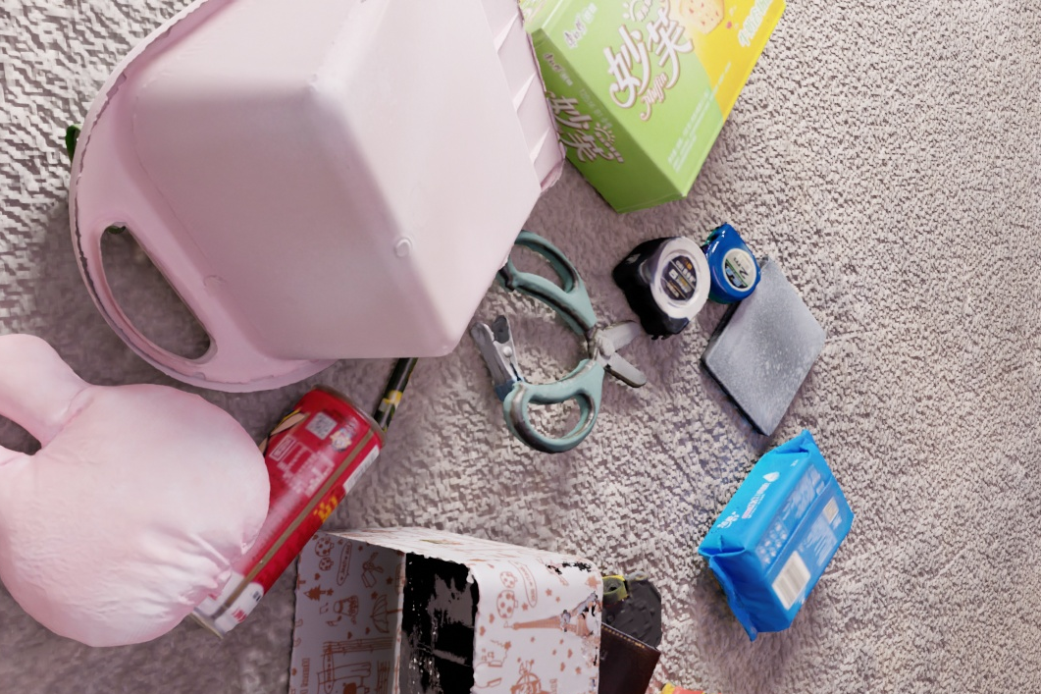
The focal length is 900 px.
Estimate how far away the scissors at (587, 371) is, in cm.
60.8
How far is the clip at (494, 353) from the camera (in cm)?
58.6
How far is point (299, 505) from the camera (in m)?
0.450
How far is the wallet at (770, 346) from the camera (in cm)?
74.6
